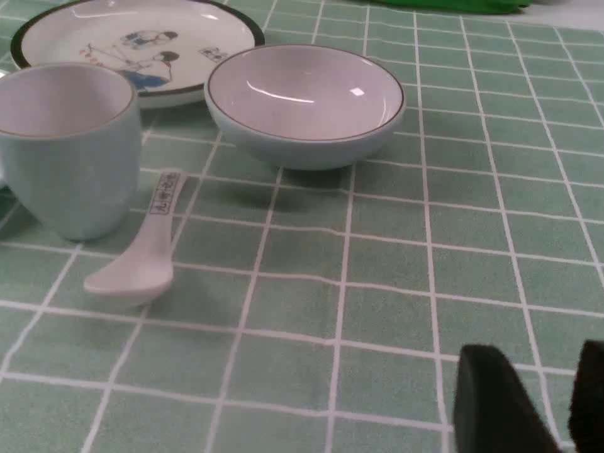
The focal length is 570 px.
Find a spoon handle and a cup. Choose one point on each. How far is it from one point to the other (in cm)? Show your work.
Spoon handle: at (152, 240), depth ~ 30.6 cm
Cup: at (57, 112), depth ~ 30.5 cm
Difference in the image plane ~ 8.4 cm
Depth difference = 30.6 - 30.5 = 0.1 cm
Distance = sqrt(difference in the image plane**2 + depth difference**2) = sqrt(8.4**2 + 0.1**2) = 8.4 cm
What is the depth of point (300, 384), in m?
0.26
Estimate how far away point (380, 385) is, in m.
0.26
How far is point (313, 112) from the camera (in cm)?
43.1
